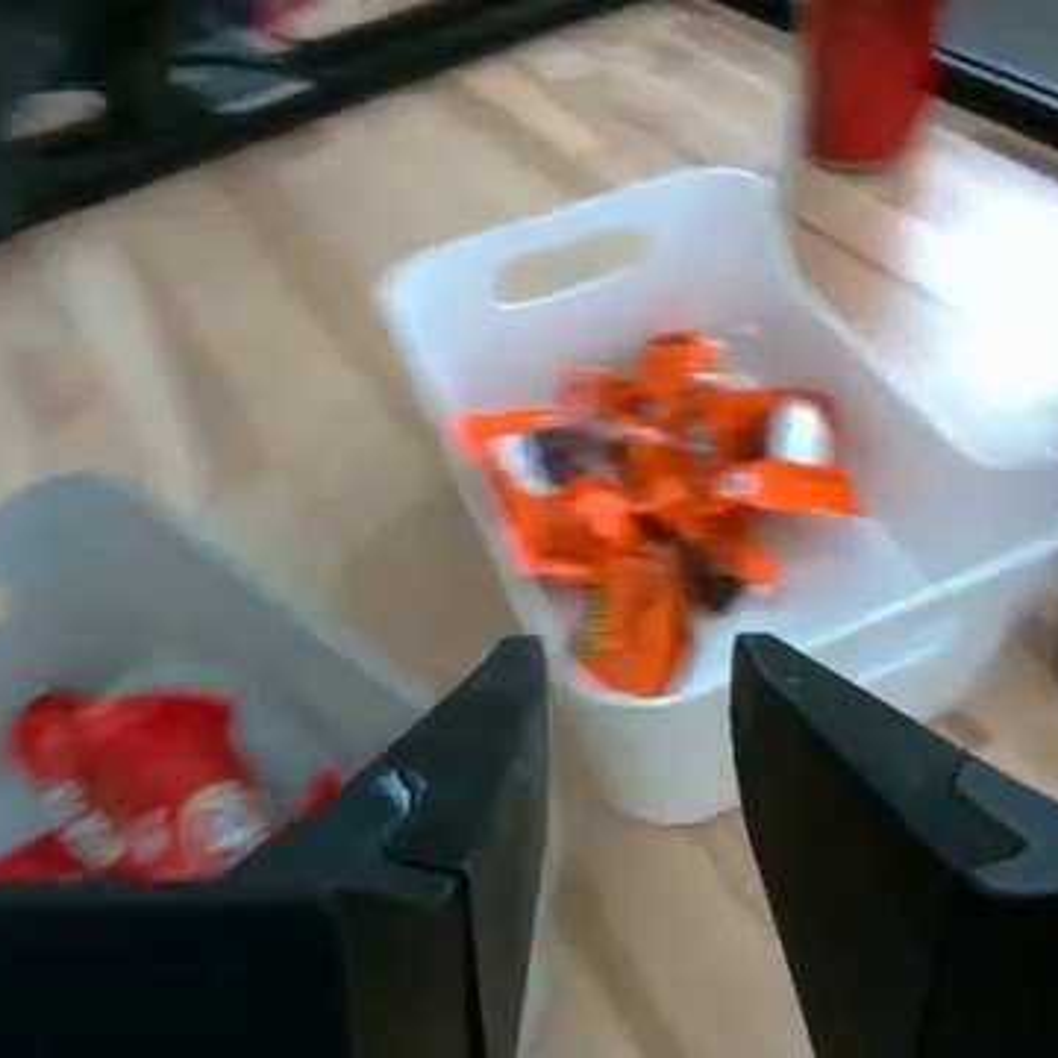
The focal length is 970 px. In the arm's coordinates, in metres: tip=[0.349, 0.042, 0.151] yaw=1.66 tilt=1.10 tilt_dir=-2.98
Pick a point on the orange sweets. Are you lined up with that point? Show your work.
Orange sweets: at (650, 501)
Spot straight below the gripper: (720, 1053)
Gap right in the picture ≈ -0.005 m
Gap up in the picture ≈ 0.158 m
Picture right, in the arm's axes = (cos(yaw), sin(yaw)) = (cos(1.66), sin(1.66)) = (-0.089, 0.996)
Picture up, in the arm's axes = (-sin(yaw), cos(yaw)) = (-0.996, -0.089)
Move = gap right × picture right + gap up × picture up = -0.005 × (-0.089, 0.996) + 0.158 × (-0.996, -0.089) = (-0.157, -0.019) m
Goal = tip + move = (0.349, 0.042) + (-0.157, -0.019) = (0.192, 0.023) m
Length of the move = √((-0.157)² + (-0.019)²) = 0.158 m
Lined up (within 0.02 m)? 0.158 ≥ 0.02, so no
